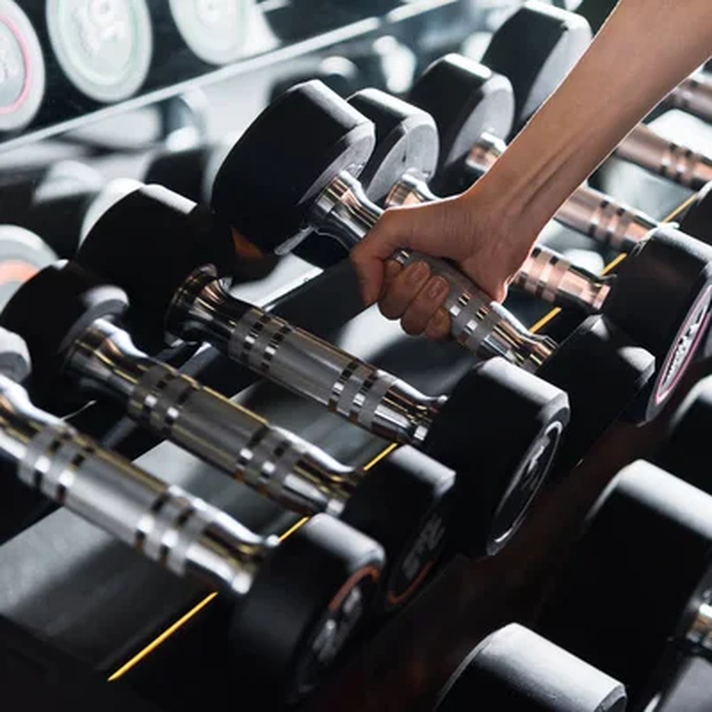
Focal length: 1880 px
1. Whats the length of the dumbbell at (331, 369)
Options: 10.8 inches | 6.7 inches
10.8 inches
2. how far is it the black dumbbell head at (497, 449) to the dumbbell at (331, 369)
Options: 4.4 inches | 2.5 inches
4.4 inches
